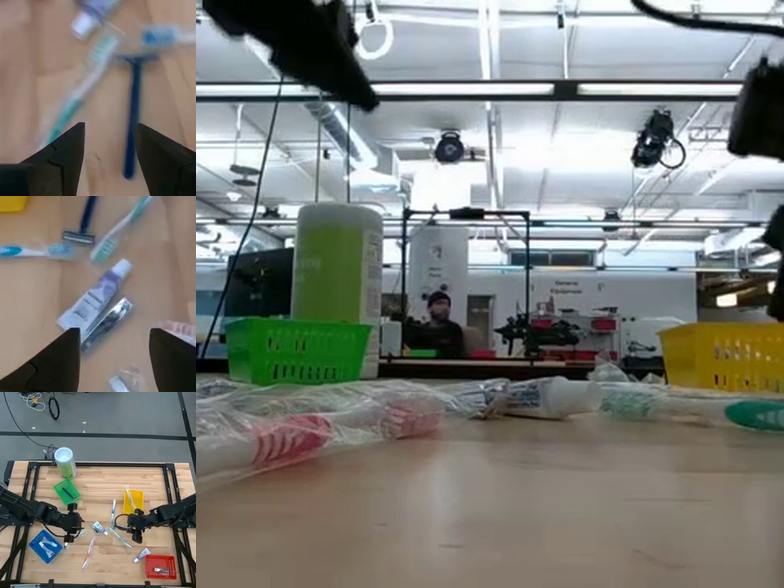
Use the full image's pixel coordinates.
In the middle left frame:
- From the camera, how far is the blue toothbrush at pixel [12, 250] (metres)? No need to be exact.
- 0.32 m
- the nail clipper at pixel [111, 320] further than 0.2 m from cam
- Yes
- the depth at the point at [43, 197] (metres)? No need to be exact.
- 0.37 m
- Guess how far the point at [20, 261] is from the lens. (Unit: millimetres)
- 329 mm
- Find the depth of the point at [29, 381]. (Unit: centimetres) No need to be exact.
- 6 cm
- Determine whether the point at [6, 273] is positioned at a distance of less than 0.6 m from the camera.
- Yes
